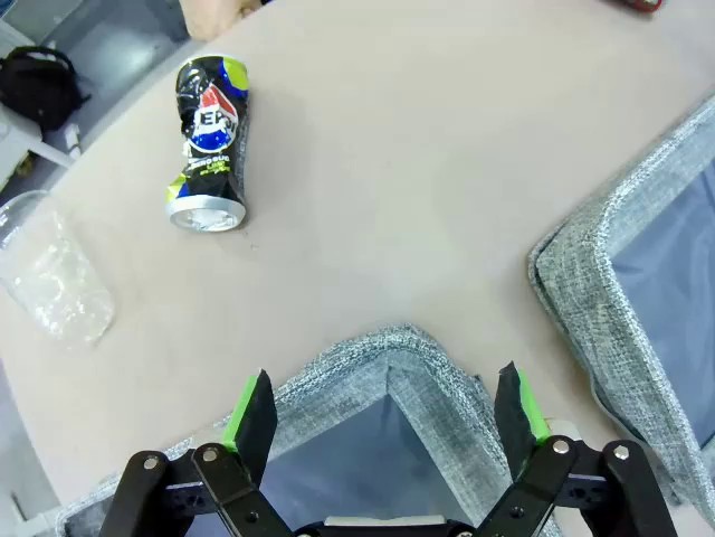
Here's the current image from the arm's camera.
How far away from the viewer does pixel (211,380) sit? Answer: 25.4 centimeters
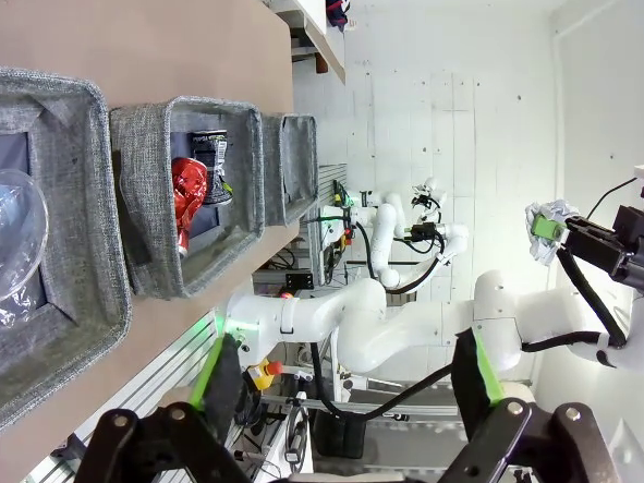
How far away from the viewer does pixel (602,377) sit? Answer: 218.9 centimeters
